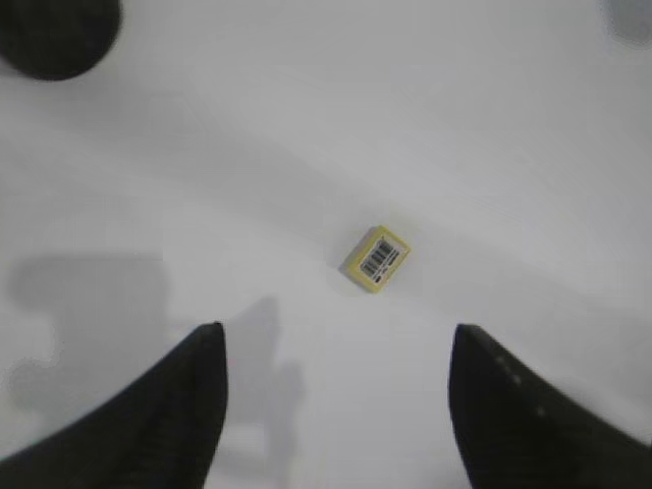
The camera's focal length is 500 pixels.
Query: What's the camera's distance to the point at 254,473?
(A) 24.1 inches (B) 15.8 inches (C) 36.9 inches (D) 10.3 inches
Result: D
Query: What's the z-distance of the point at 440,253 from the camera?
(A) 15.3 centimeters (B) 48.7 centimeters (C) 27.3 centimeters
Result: C
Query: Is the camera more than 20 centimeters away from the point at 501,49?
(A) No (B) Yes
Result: B
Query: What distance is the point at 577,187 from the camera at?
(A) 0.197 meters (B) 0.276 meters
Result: B
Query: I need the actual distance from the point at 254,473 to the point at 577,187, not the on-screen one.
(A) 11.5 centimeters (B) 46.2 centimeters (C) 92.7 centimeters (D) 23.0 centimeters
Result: D
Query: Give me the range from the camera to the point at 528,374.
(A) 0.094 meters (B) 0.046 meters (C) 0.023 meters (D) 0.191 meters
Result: A
